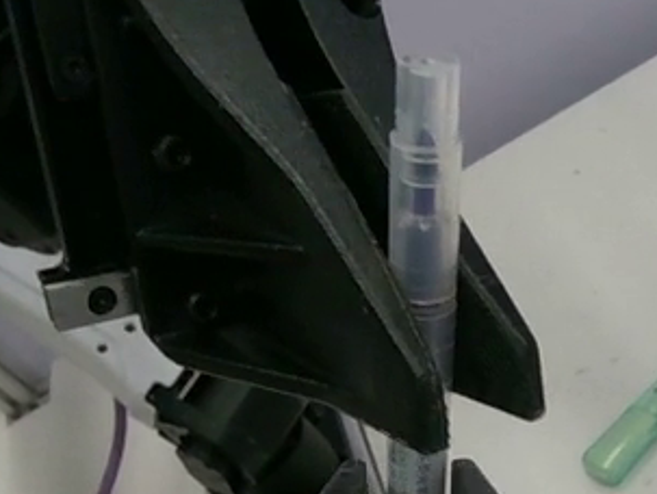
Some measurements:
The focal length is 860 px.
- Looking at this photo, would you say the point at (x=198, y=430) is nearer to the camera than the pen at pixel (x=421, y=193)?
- Nope
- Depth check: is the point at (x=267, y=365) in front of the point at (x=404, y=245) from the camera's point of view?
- Nope
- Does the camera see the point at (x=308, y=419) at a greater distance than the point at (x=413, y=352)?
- Yep
